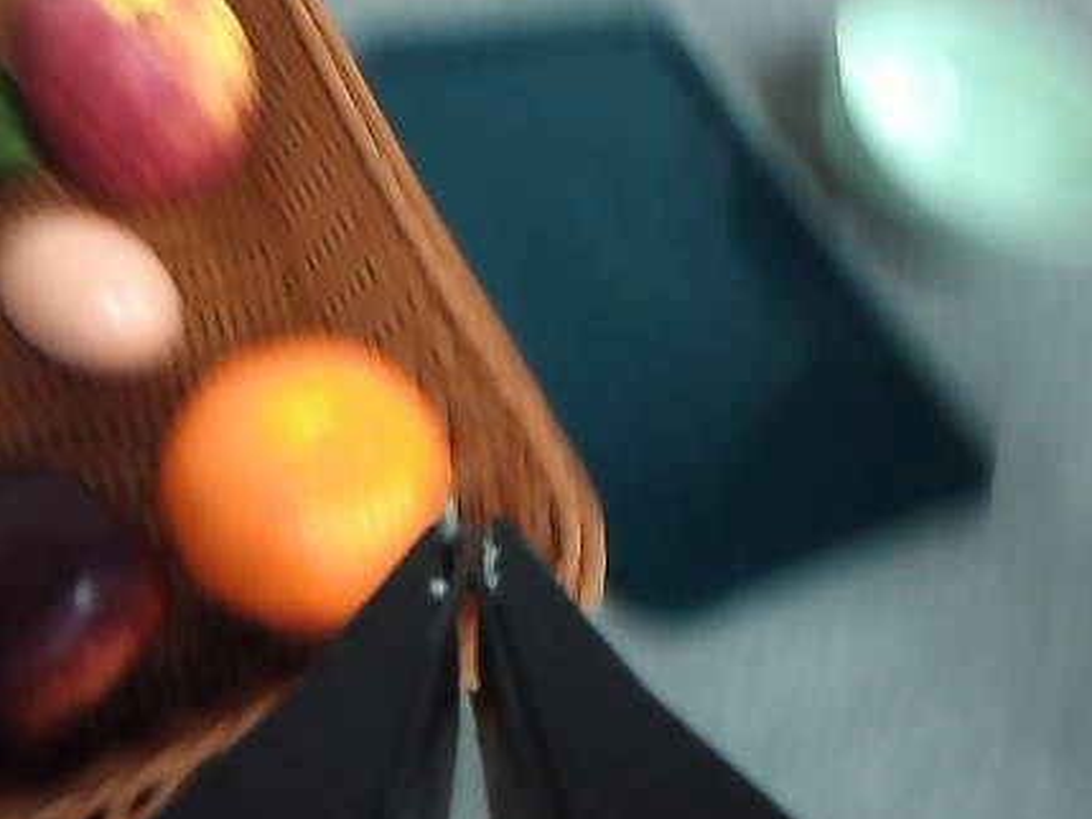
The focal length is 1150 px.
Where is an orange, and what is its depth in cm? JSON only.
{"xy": [306, 456], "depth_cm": 29.2}
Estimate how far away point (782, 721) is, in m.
0.357
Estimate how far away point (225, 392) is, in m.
0.304
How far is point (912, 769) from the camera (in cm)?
35.9
